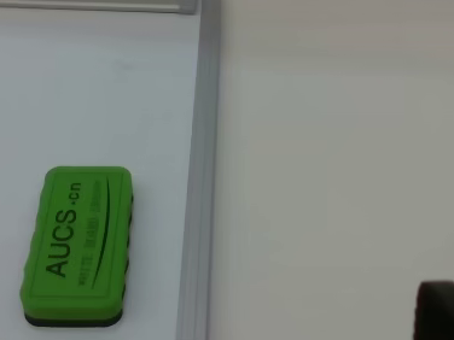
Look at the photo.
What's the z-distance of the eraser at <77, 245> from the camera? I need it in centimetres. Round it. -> 44 centimetres
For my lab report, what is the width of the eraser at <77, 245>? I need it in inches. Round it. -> 2 inches
